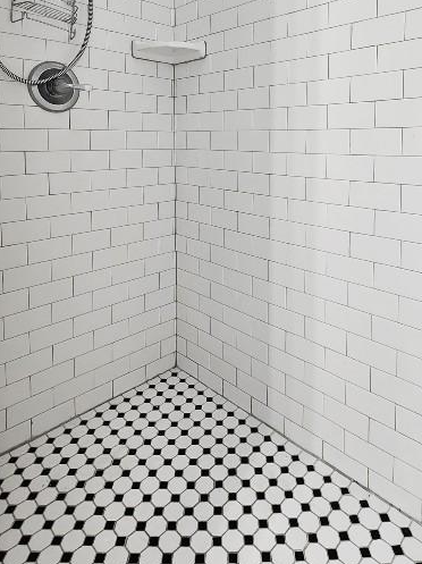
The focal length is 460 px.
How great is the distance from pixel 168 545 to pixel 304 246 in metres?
1.01

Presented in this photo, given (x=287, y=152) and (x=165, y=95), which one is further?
(x=165, y=95)

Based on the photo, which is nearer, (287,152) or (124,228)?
(287,152)

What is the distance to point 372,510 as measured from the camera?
149 centimetres

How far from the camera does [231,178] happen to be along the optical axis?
1838 mm

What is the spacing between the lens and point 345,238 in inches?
58.6

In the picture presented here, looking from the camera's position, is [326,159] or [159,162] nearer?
[326,159]

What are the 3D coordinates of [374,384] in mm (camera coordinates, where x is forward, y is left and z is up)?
(1487, -519, -319)

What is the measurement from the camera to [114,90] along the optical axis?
1813 millimetres

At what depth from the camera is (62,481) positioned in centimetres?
161

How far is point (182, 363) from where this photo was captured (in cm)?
229

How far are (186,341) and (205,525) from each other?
916 mm

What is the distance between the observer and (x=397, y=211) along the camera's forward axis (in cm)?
134

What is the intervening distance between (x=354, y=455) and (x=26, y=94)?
5.45ft

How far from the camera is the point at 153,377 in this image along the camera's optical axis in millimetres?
2233

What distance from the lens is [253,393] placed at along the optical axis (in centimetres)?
193

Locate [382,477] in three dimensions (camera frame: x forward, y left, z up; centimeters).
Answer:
(151, -55, -61)

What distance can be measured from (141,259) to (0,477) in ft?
3.18

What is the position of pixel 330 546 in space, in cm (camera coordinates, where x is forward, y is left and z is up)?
(136, -34, -74)

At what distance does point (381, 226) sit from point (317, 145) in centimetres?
35

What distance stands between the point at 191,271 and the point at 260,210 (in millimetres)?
526
